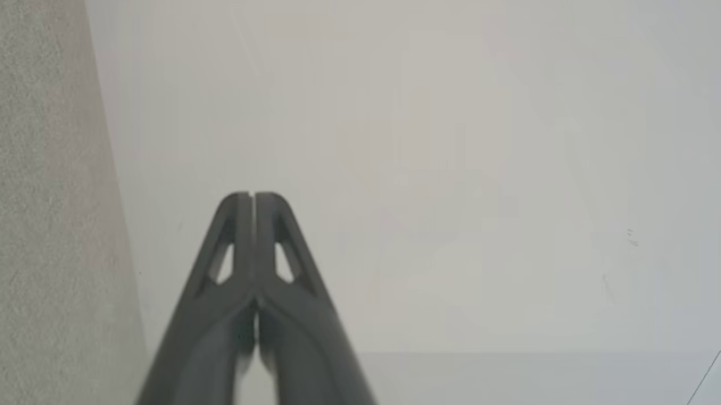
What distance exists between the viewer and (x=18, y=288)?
0.861 feet

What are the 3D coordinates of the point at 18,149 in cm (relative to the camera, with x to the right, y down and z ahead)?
(-16.8, -2.4, 25.2)

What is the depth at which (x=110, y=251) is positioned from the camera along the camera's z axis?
0.416 meters

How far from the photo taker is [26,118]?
0.260 metres

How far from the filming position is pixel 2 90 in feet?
0.772

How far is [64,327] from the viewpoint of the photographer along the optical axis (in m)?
0.323

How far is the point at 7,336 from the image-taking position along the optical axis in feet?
0.838

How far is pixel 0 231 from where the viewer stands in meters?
0.240

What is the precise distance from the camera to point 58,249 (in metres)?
0.309

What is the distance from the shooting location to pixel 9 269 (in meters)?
0.251
